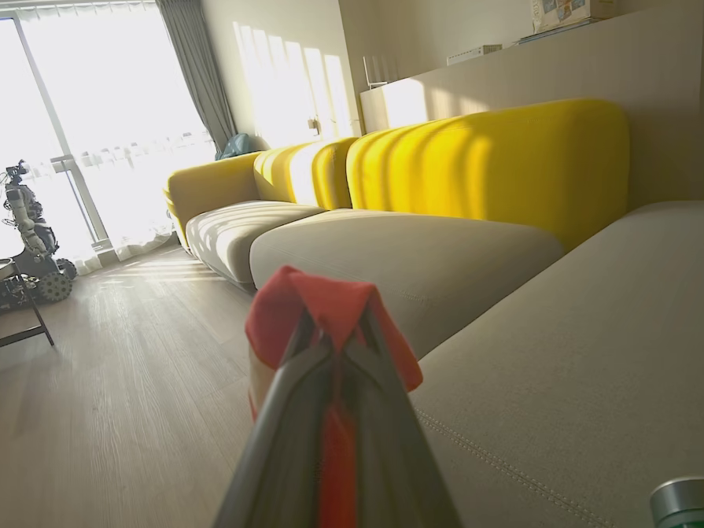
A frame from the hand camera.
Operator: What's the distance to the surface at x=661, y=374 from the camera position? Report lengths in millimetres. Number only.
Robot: 486
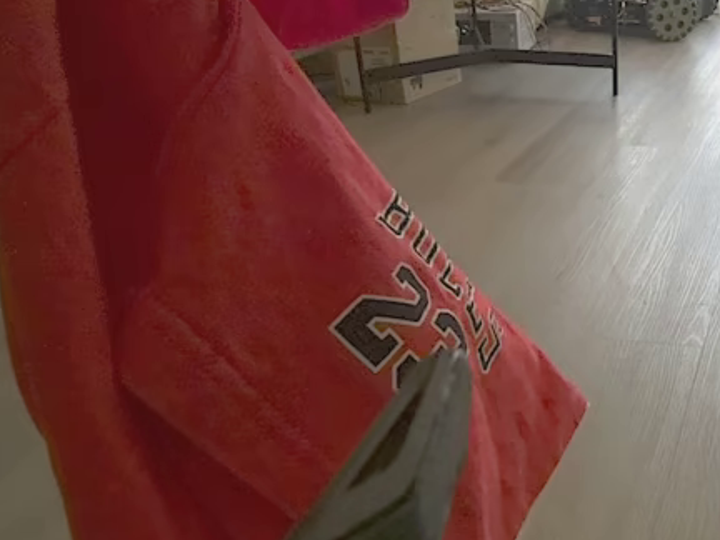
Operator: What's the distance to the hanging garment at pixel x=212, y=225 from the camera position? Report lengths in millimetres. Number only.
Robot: 216
